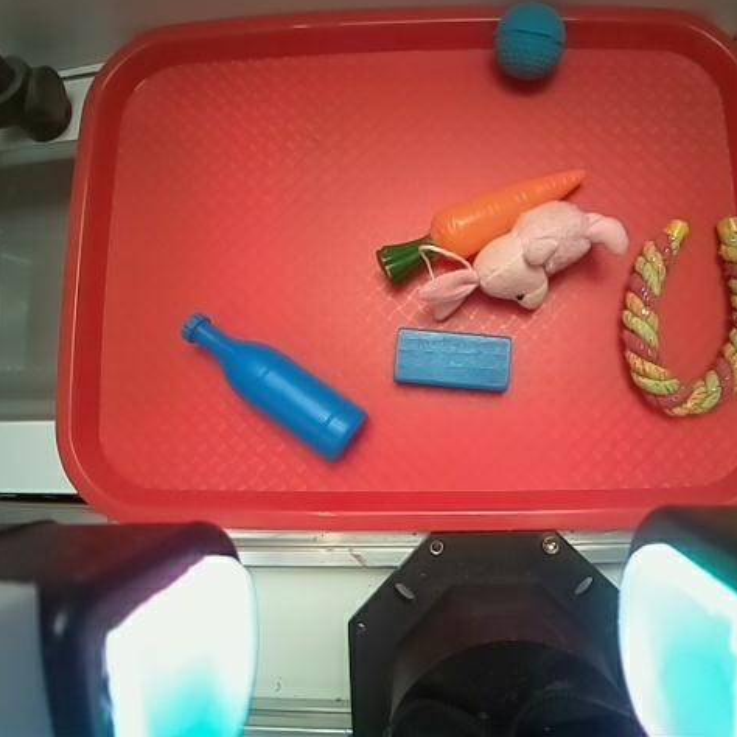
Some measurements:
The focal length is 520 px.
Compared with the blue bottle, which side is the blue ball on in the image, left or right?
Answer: right
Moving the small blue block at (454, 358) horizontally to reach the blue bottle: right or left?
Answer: left
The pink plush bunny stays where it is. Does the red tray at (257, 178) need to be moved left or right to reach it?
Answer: right
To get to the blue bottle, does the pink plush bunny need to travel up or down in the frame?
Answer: down
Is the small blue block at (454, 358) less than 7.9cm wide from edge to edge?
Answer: yes
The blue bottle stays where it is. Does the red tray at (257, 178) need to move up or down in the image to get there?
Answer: down
